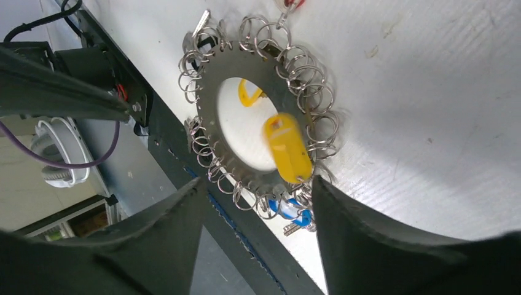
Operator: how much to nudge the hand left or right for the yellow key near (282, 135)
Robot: 1.6 cm right, more or less.
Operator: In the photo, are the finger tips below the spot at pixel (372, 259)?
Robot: No.
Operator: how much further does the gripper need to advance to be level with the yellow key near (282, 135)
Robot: About 4.4 cm.
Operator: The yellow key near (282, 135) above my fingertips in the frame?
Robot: Yes.
